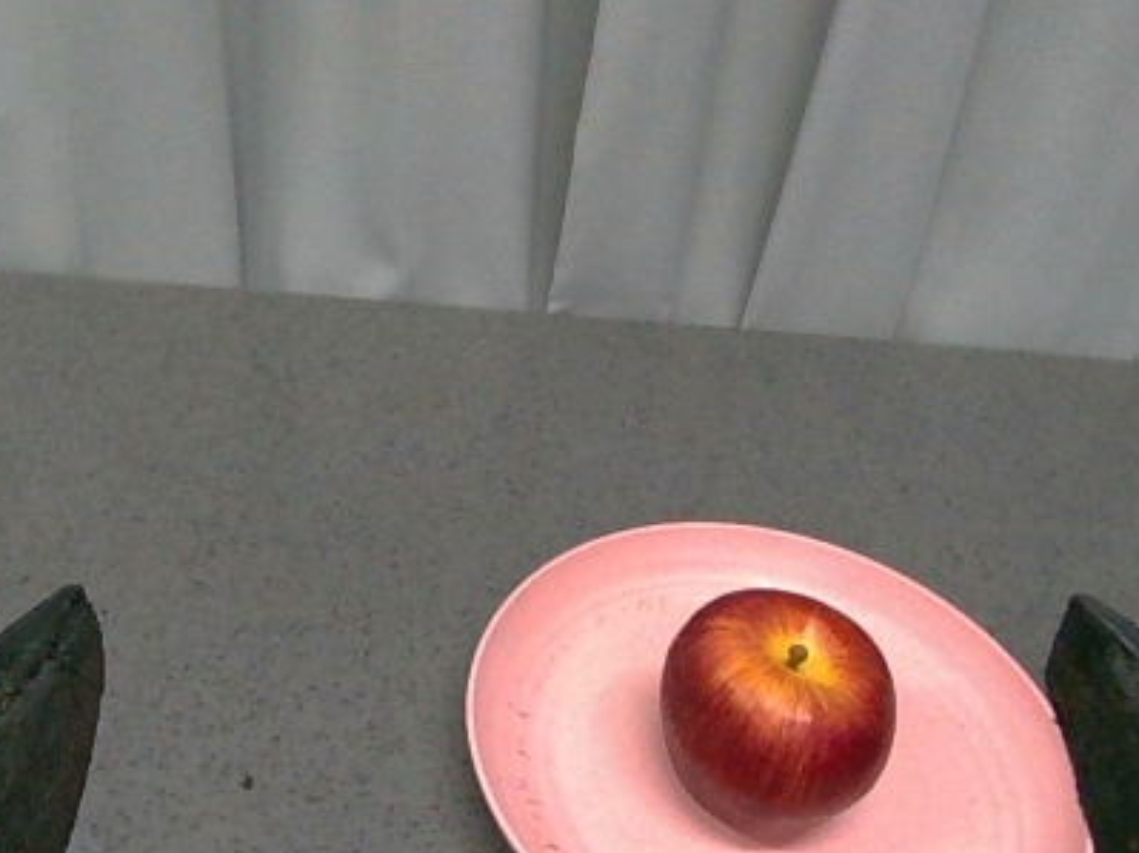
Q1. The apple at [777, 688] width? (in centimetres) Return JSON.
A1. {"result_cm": 8}

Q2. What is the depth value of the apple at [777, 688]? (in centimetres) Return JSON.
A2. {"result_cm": 37}

